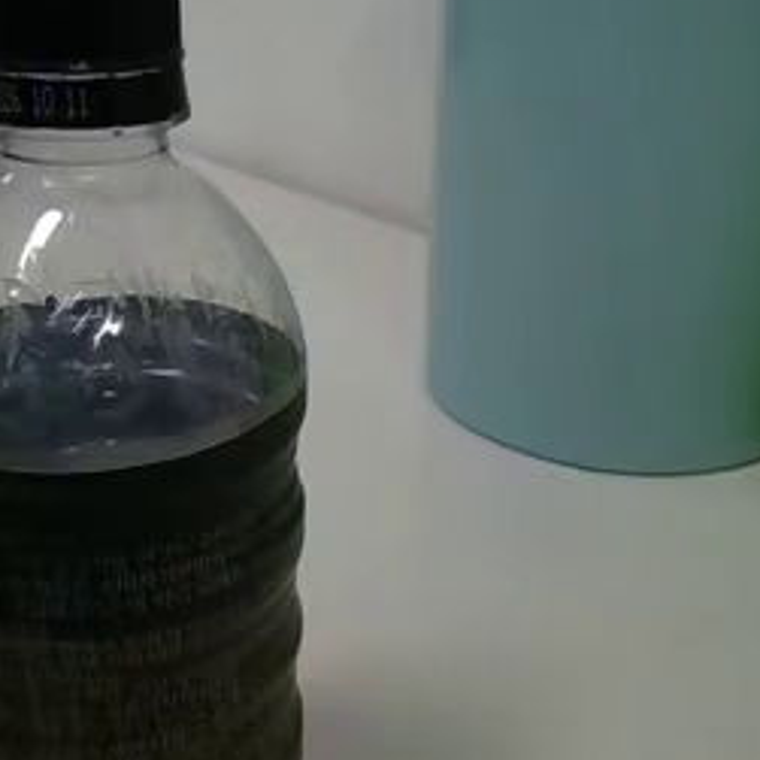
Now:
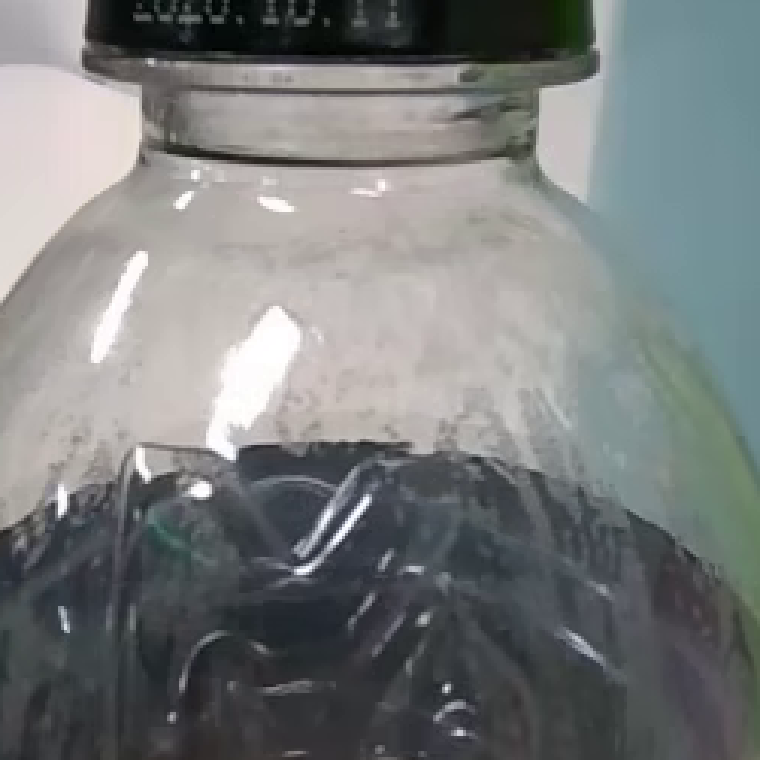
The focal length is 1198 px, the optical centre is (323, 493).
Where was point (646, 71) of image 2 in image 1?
[462, 72]
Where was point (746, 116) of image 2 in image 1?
[530, 102]
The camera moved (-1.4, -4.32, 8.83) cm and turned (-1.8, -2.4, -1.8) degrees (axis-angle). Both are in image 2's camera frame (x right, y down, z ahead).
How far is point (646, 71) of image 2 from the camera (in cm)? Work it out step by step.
In image 1: (462, 72)
Lens distortion: small
Corrected for the turn = (462, 72) rotated by (1.8, 2.4, 1.8) degrees = (529, 32)
Parallax in x = 529 - 646 = -117 px
Pixels from centre = 529 - 323 = 206 px
Depth = (focal length * move right - pixels from centre * move ahead) / parallax = (1198 * (-1.4) - 206 * 8.83) / (-117) = (-1677.2 - 1818.98) / (-117) = -3496.18 / (-117) = 29.9 cm
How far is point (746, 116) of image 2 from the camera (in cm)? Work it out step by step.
In image 1: (530, 102)
Lens distortion: small
Corrected for the turn = (530, 102) rotated by (1.8, 2.4, 1.8) degrees = (598, 64)
Parallax in x = 598 - 746 = -148 px
Pixels from centre = 598 - 323 = 275 px
Depth = (focal length * move right - pixels from centre * move ahead) / parallax = (1198 * (-1.4) - 275 * 8.83) / (-148) = (-1677.2 - 2428.25) / (-148) = -4105.45 / (-148) = 27.7 cm
